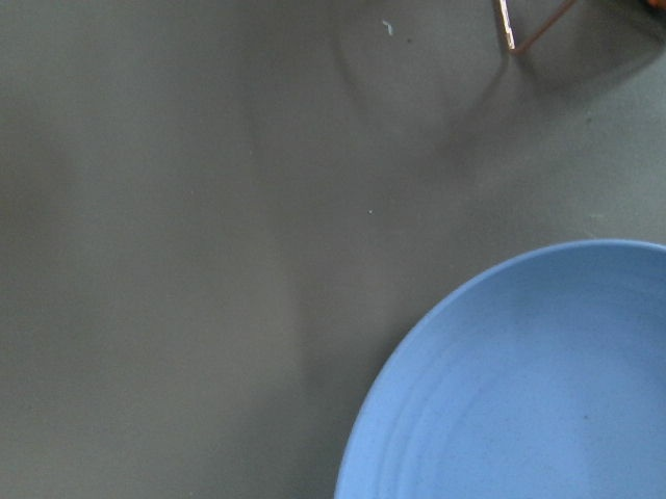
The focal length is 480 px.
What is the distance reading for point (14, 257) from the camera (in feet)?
0.64

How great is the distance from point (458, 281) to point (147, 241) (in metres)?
0.14

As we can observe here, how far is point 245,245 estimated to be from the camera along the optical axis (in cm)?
20.5

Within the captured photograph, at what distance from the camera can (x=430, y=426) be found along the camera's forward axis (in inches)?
7.92

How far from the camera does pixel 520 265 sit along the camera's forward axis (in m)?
0.19

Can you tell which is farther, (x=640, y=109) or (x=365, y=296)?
(x=640, y=109)

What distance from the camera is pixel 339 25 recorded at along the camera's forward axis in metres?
0.22

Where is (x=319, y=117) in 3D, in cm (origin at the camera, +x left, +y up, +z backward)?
(0.6, 6.0, -21.6)

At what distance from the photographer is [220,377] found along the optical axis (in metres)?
0.20

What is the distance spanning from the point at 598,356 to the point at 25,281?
0.801ft

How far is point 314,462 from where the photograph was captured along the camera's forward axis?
0.20m

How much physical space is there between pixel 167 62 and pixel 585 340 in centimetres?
22.0

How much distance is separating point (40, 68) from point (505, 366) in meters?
0.23

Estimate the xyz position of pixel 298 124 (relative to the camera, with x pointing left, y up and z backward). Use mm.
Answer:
(16, 57, -214)

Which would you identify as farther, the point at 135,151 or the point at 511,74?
the point at 511,74

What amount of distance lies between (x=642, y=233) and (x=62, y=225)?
0.26 m

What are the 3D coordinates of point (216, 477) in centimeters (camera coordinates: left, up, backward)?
(4.7, -9.0, -19.4)

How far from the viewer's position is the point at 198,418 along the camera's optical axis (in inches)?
7.69

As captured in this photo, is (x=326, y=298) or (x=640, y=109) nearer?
(x=326, y=298)

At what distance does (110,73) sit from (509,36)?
18.3 centimetres

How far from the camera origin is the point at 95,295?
19.6 cm
